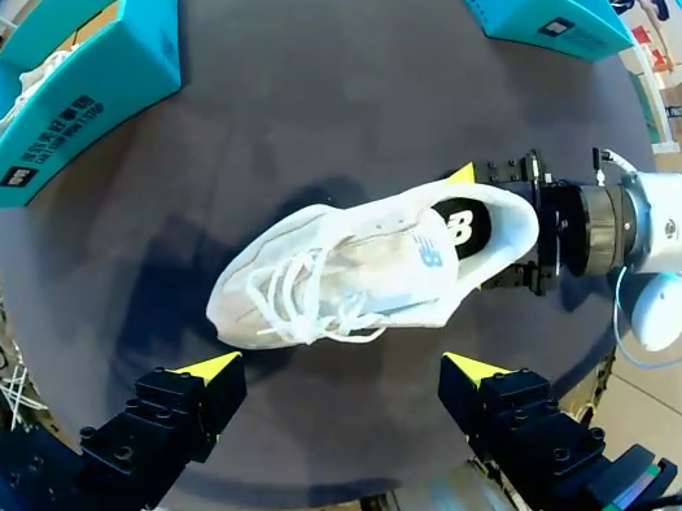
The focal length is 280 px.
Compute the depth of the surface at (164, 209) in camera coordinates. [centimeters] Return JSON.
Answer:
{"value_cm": 24.5}
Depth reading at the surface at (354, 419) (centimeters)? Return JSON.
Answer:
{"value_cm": 29.9}
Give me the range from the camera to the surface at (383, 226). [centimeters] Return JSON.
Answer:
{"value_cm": 17.3}
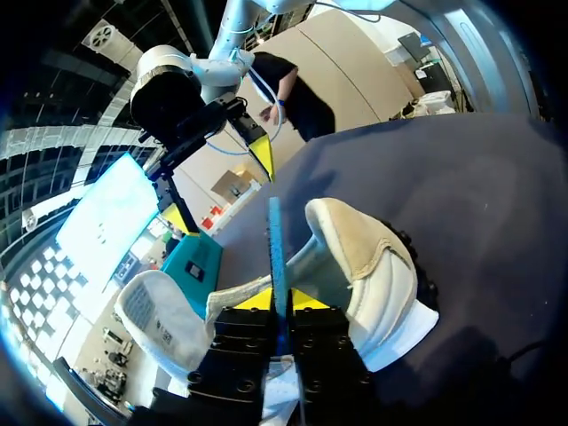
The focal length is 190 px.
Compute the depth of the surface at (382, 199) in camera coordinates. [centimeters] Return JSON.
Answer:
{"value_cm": 23.7}
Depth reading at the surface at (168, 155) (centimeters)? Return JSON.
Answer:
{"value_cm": 17.2}
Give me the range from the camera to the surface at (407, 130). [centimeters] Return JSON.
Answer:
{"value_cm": 29.8}
